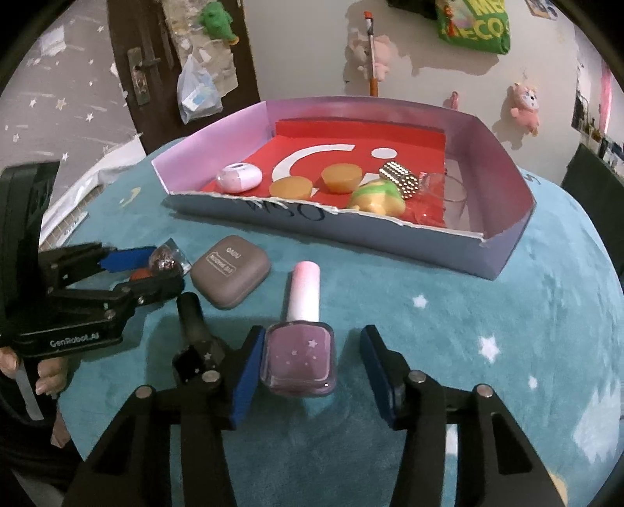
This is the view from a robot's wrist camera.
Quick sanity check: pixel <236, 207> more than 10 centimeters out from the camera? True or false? true
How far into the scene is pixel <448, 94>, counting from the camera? 75.0 centimeters
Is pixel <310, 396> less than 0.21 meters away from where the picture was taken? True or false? true
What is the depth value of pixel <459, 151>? 24.7 centimeters
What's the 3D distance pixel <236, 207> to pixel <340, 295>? 10.4 centimeters
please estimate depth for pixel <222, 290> 13.6 centimeters
